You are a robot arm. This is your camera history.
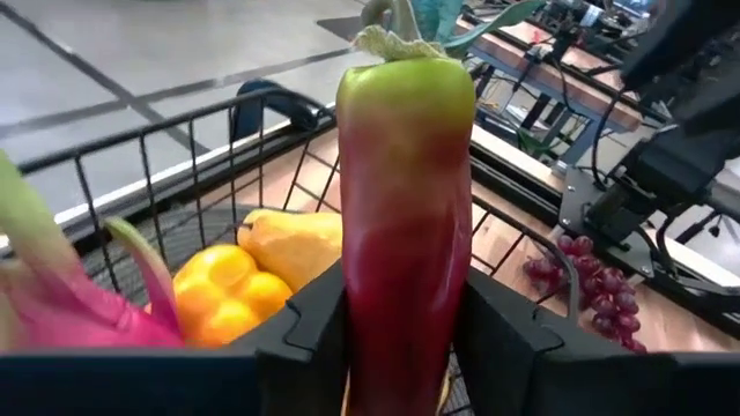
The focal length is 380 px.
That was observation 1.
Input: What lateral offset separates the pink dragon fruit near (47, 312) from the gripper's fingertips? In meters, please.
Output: For the pink dragon fruit near (47, 312): 0.106 metres to the left.
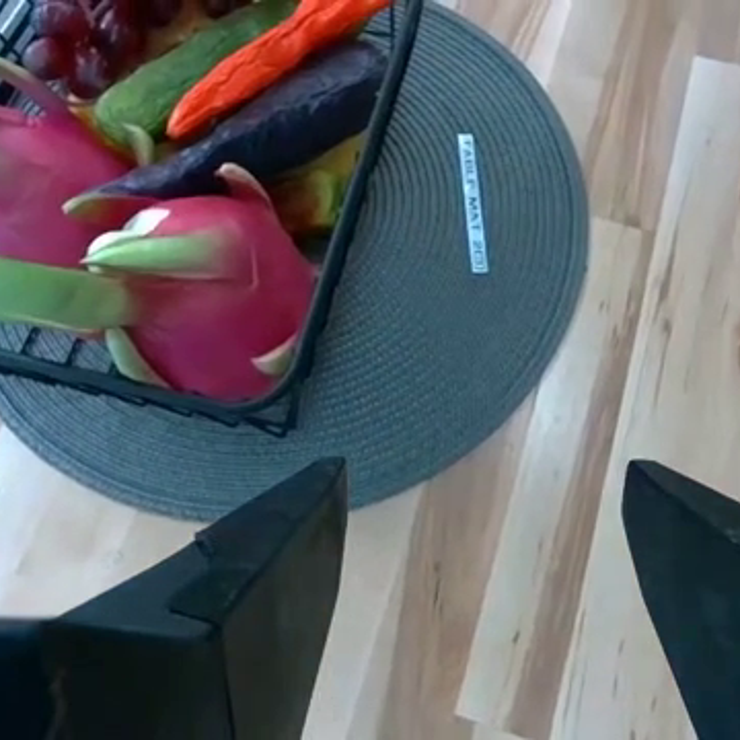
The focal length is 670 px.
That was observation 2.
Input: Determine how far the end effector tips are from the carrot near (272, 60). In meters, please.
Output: It's 0.271 metres.
